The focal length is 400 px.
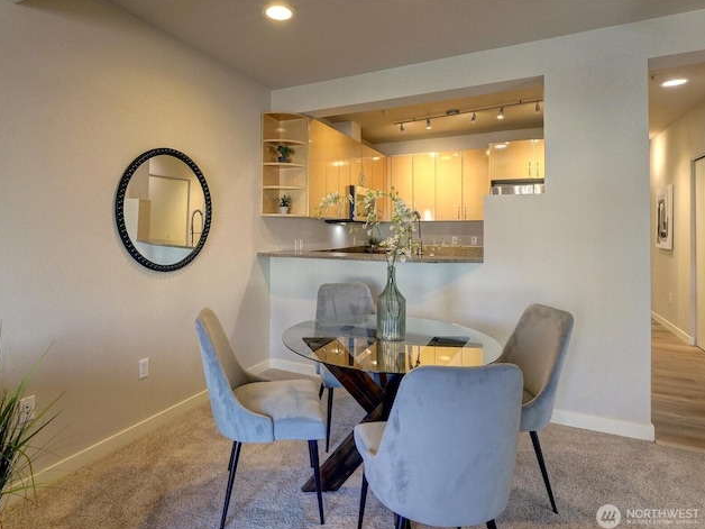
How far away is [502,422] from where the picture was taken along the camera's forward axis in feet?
3.78

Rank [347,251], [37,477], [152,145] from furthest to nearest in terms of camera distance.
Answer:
[347,251] > [152,145] > [37,477]

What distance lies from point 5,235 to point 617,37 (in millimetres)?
3562

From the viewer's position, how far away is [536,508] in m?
1.82

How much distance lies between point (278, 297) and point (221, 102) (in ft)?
5.60

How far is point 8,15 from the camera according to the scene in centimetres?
184

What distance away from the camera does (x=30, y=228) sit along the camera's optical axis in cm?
194

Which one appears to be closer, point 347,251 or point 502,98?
point 502,98

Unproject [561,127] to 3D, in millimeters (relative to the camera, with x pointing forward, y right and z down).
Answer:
(2646, 1389, -909)

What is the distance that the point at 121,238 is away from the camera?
7.73 ft

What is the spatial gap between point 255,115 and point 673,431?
12.6ft

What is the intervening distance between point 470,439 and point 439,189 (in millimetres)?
4623

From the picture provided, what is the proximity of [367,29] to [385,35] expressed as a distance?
0.14m

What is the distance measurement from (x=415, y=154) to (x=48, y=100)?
14.4 ft

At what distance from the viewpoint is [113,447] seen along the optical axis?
91.9 inches

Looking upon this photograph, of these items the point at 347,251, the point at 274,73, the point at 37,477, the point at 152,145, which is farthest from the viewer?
the point at 347,251

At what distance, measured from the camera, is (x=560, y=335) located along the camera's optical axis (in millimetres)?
1864

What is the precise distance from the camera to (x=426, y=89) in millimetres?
3016

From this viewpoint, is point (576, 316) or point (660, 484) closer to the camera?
point (660, 484)

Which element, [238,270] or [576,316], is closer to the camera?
[576,316]

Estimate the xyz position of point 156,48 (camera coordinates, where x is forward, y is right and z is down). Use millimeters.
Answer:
(2546, -1247, -1373)

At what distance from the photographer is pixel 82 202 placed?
7.08 feet

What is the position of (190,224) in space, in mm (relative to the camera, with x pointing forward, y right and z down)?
(2820, -1145, -286)
